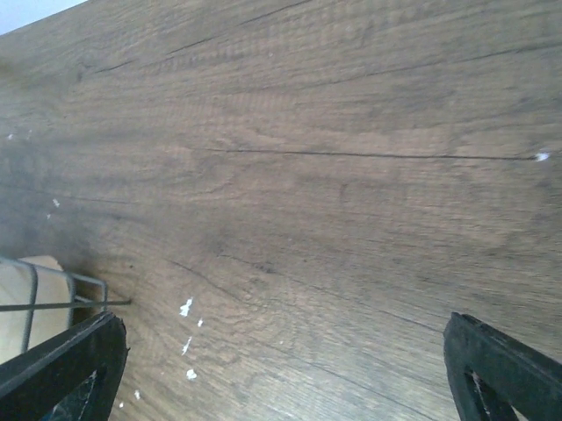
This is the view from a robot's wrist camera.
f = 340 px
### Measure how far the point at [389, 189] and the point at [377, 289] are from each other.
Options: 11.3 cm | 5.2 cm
5.2 cm

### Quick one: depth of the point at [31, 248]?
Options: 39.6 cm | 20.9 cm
39.6 cm

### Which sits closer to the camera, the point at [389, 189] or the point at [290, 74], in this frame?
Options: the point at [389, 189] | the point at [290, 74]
the point at [389, 189]

